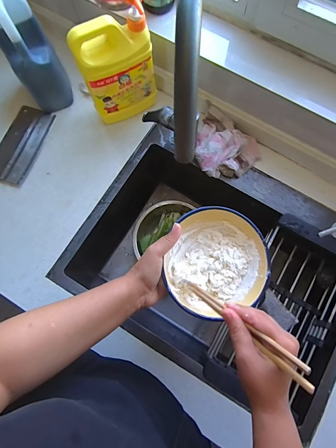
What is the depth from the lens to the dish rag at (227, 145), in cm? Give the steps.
Edge pixels: (200, 118), (255, 164)
True span across the line of sight ~ 16.0 cm
Span in the image = sqrt((255 - 200)**2 + (164 - 118)**2) = 72 px
Focal length ~ 270 px
Distance = focal length * true span / span in the image = 270 * 16.0 / 72 = 60.0 cm
